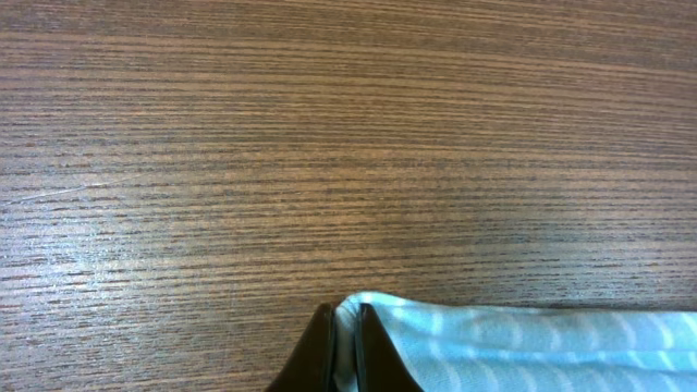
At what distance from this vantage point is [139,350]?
0.095 metres

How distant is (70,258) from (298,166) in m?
0.069

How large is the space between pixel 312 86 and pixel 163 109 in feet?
0.156

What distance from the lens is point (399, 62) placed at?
0.125 m

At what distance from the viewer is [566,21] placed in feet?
0.459

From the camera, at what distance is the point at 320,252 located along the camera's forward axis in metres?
0.107

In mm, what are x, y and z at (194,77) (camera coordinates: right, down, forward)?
(-50, -39, 114)

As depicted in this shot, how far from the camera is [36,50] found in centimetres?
10.9

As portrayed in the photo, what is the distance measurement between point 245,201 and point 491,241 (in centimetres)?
7.9

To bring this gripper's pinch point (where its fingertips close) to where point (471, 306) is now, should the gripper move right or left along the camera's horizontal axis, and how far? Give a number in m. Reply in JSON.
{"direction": "right", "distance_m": 0.038}

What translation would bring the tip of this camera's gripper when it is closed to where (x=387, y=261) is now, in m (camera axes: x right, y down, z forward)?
(0.012, -0.014, 0.014)

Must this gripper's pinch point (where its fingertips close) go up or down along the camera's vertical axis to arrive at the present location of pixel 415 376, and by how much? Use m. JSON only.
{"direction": "down", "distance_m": 0.018}

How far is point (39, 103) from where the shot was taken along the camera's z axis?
0.347 feet

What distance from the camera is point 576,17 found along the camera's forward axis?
0.141 metres

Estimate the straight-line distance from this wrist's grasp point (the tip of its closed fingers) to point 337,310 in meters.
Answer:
0.008

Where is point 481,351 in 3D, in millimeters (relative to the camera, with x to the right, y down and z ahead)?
(40, 46, 106)

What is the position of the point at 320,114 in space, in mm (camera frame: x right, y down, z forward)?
(-10, -27, 117)

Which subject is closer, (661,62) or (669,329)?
(669,329)

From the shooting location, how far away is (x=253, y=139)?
4.41 inches

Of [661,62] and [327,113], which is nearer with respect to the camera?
[327,113]

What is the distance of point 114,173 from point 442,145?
0.103 m

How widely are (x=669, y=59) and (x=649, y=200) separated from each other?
64 millimetres

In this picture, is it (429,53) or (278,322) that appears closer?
(278,322)

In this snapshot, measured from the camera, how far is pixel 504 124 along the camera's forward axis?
0.411 ft

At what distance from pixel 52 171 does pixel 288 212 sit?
69 millimetres
